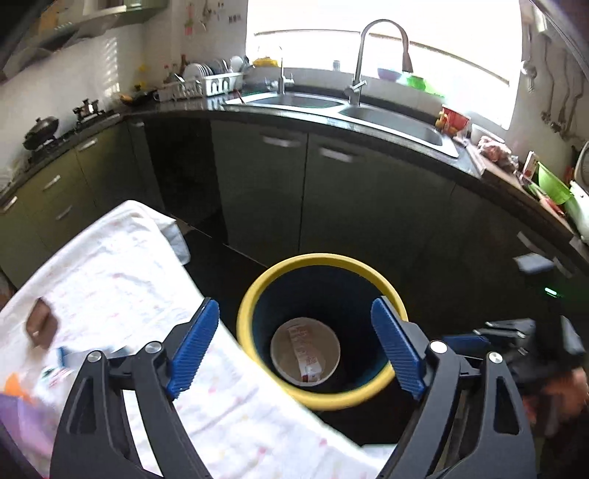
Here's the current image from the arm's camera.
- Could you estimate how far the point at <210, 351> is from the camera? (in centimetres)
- 20.0 centimetres
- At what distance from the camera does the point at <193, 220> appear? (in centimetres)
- 122.6 centimetres
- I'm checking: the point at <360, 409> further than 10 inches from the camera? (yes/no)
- yes
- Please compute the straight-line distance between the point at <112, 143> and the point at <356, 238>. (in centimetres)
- 148.0 centimetres
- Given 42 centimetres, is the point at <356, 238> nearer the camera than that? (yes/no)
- no
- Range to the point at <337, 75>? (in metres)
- 0.858 metres
